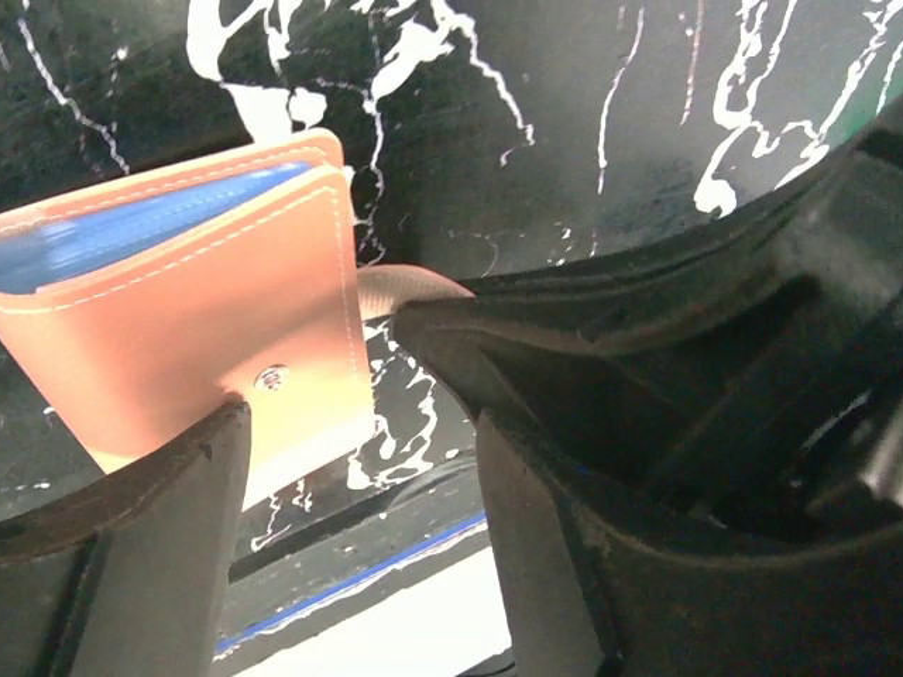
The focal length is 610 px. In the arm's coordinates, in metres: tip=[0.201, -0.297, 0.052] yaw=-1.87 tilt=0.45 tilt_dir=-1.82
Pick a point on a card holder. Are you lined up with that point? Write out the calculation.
Card holder: pixel (161, 288)
Going straight down, the gripper lands at: (334, 373)
Error right in the picture ≈ -0.033 m
Error up in the picture ≈ 0.047 m
Picture right, in the arm's axes = (cos(yaw), sin(yaw)) = (cos(-1.87), sin(-1.87)) = (-0.295, -0.956)
Picture up, in the arm's axes = (-sin(yaw), cos(yaw)) = (0.956, -0.295)
Move = error right * picture right + error up * picture up = -0.033 * (-0.295, -0.956) + 0.047 * (0.956, -0.295) = (0.055, 0.018) m
New position = tip + move = (0.201, -0.297) + (0.055, 0.018) = (0.256, -0.279) m
Length of the move = sqrt(0.055^2 + 0.018^2) = 0.058 m
Lined up (within 0.02 m)? 0.058 >= 0.02, so no
